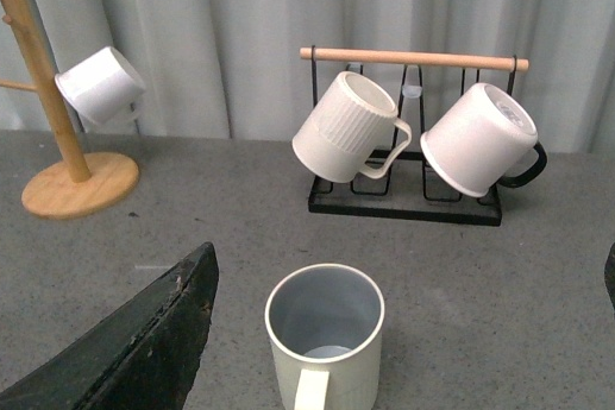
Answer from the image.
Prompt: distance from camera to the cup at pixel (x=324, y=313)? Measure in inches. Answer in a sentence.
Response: In camera coordinates, the cup at pixel (x=324, y=313) has a depth of 15.0 inches.

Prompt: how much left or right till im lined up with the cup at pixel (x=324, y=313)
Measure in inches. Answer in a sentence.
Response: Relative to the jaws, the side-to-side position of the cup at pixel (x=324, y=313) is 1.6 inches left.

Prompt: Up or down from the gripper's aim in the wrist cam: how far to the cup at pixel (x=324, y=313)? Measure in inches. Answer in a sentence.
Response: The gripper-frame vertical offset from the gripper line to the cup at pixel (x=324, y=313) comes out to 9.3 inches down.

